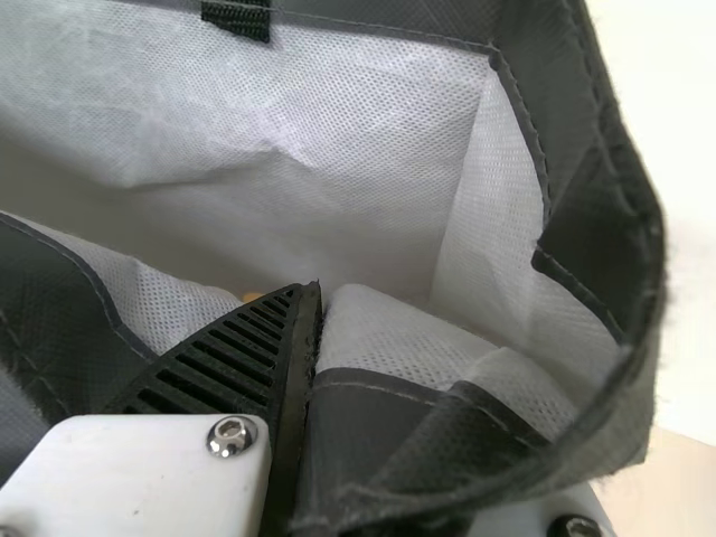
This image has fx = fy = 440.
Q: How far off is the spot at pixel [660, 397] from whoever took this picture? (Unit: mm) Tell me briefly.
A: Estimated at 411 millimeters.
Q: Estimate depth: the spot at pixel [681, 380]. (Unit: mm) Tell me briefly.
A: 386 millimeters.
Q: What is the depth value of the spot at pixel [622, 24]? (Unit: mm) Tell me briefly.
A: About 230 millimeters.
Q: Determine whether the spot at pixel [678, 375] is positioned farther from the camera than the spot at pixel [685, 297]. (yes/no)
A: Yes.
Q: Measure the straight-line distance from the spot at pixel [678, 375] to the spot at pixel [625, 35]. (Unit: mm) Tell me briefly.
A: It comes to 300 millimeters.
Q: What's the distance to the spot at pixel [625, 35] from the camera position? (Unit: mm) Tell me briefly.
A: About 233 millimeters.
